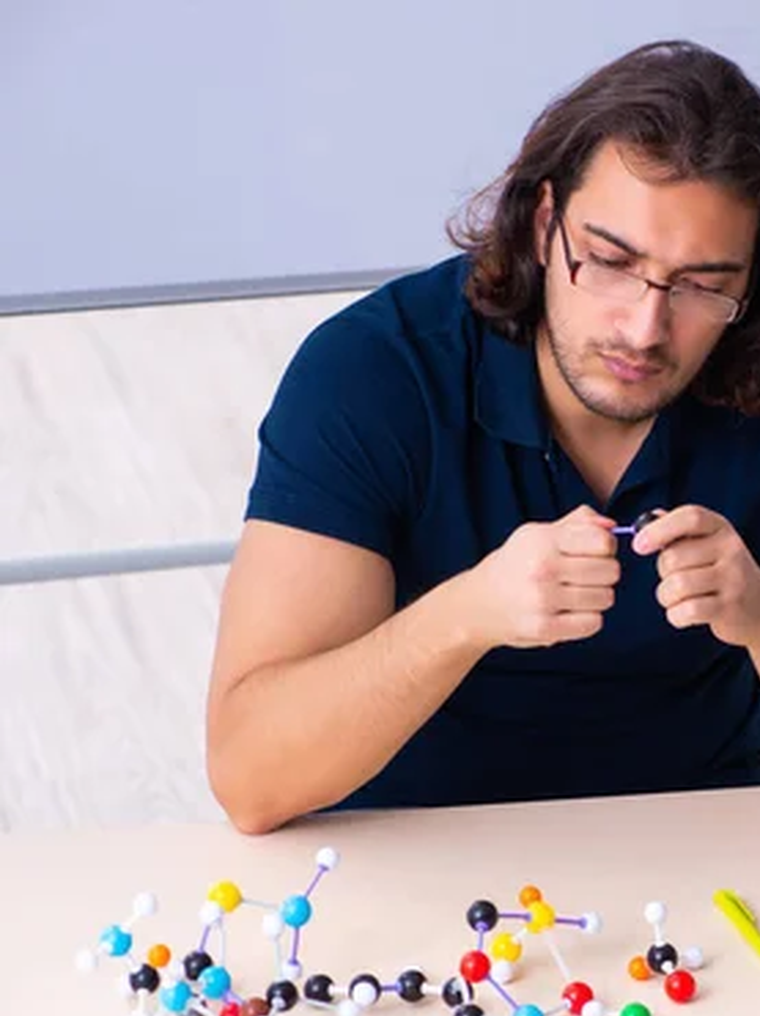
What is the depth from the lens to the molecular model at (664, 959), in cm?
250.8
